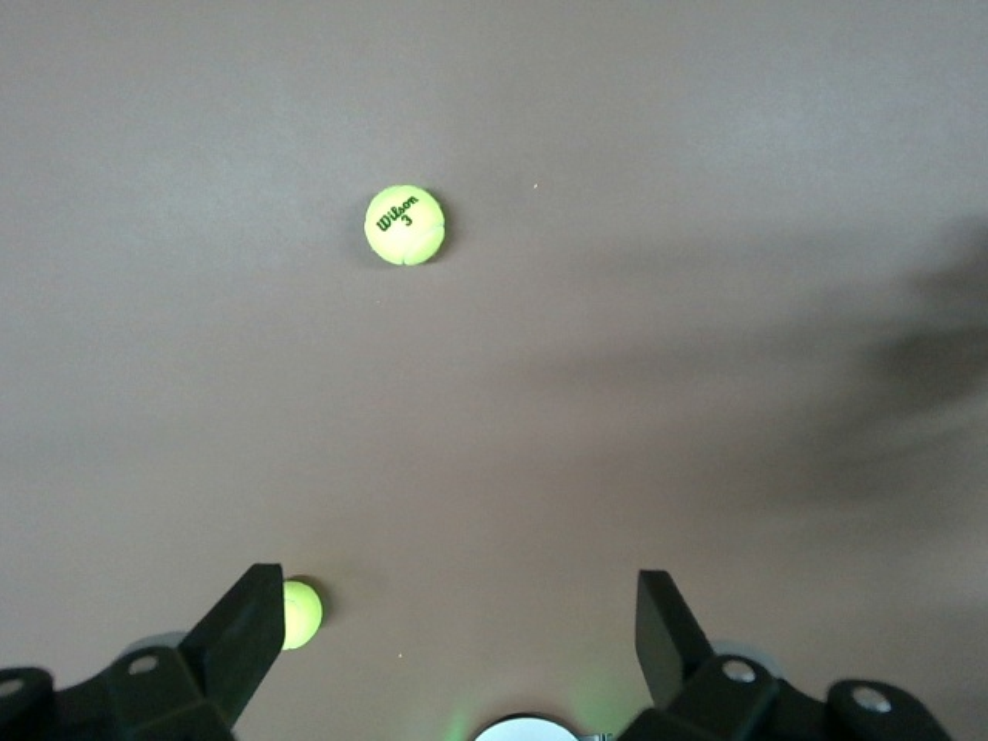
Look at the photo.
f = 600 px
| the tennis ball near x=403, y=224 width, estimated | 7 cm |
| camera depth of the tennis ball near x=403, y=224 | 50 cm |
